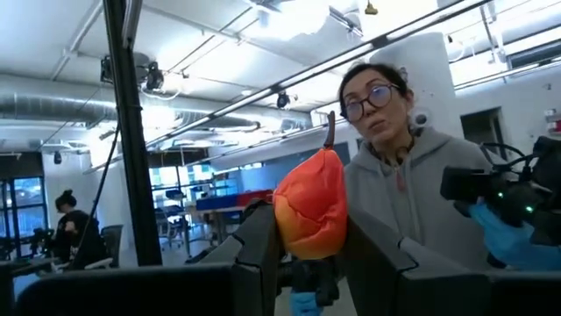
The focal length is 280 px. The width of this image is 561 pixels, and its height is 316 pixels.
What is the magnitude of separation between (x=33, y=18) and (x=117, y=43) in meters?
2.983

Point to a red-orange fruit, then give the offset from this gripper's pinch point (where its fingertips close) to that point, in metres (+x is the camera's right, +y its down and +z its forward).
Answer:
(312,213), offset (-0.001, -0.002, -0.019)

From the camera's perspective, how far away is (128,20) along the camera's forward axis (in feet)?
1.785

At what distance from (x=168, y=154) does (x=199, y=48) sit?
2.099 meters

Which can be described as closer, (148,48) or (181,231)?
(148,48)

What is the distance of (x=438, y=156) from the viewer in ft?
1.868

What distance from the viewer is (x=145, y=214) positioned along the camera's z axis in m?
0.541

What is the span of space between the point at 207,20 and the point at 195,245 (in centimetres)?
335.5

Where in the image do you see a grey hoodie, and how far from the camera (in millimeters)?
[412, 197], 571 millimeters

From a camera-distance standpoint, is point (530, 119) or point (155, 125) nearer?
point (530, 119)

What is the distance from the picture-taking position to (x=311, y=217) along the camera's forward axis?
3.53 inches

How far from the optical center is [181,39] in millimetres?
3176

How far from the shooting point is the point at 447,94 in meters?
2.203

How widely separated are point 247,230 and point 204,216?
495.7cm

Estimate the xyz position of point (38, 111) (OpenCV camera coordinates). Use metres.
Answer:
(-2.946, -0.600, 3.381)

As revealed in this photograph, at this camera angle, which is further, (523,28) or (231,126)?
(231,126)

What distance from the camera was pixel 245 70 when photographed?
4.030 meters

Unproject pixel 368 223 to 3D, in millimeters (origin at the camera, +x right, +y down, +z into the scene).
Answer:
(25, 18, 84)

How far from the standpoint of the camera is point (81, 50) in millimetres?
3087
